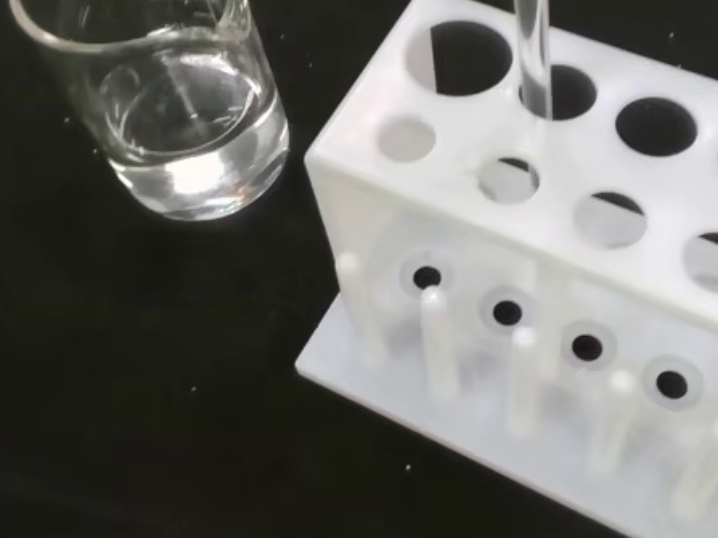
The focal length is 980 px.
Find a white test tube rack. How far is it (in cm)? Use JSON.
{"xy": [575, 374], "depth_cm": 31.3}
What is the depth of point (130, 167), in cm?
33.6
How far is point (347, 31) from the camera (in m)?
0.41
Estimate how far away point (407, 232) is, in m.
0.34
